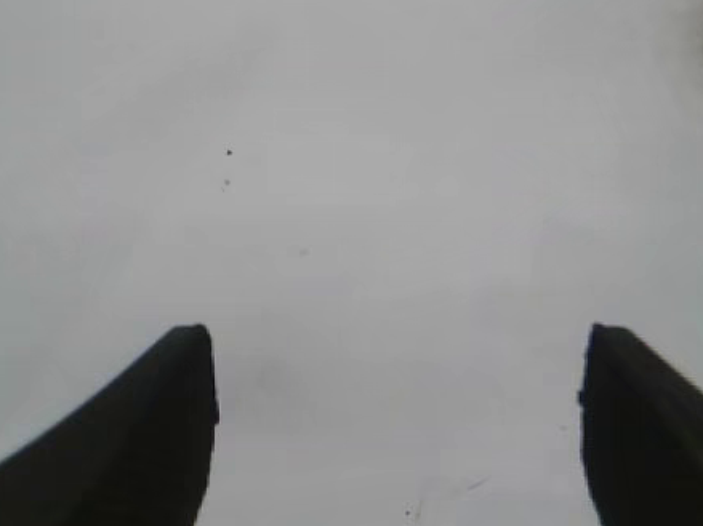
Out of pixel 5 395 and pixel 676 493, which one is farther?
pixel 5 395

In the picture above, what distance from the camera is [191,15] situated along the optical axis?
35.4cm

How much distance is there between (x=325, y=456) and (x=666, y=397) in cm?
16.6

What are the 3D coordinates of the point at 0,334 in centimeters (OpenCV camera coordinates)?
(-11.2, 2.3, 27.7)

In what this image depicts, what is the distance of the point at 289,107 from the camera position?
0.32 m

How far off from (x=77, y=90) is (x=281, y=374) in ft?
0.50

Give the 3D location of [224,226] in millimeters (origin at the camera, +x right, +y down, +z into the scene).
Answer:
(-45, -13, 295)

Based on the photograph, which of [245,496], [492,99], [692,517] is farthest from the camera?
[492,99]

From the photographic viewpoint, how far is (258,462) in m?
0.25

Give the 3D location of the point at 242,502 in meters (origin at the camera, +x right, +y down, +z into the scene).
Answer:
(-0.031, 0.068, 0.246)

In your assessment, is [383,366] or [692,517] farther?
[383,366]

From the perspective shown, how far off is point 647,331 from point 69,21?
0.27 metres

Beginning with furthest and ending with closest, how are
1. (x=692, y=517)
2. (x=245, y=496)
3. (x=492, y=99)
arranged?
(x=492, y=99) → (x=245, y=496) → (x=692, y=517)

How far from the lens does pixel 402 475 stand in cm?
24.7

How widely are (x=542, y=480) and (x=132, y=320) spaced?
138 millimetres

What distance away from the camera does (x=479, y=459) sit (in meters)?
0.25

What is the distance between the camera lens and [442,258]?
28.5 cm

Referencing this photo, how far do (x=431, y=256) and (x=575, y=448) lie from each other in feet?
0.26

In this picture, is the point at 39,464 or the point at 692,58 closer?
the point at 39,464

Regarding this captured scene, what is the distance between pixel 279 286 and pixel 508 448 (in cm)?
9.1

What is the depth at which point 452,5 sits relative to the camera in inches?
13.86

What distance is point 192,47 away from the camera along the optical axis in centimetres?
34.4

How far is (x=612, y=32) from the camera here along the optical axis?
1.113 ft
